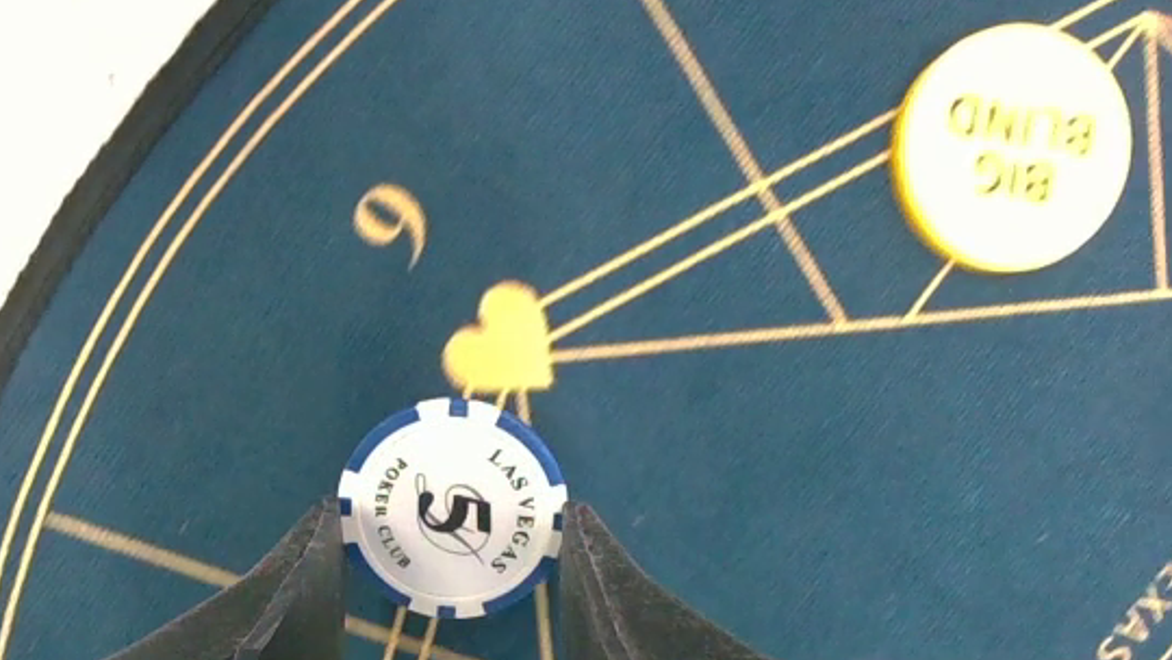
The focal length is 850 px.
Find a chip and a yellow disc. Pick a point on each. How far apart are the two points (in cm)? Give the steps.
Chip: at (452, 491), depth ≈ 15.1 cm
Yellow disc: at (1012, 129), depth ≈ 17.7 cm
Offset in the image plane ≈ 13.8 cm
Depth offset = 17.7 - 15.1 = 2.6 cm
Straight-line distance = sqrt(offset in the image plane^2 + depth offset^2) = sqrt(13.8^2 + 2.6^2) = 14.0 cm
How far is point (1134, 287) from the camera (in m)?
0.187
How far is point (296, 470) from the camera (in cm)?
17.4
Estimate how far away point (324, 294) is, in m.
0.173
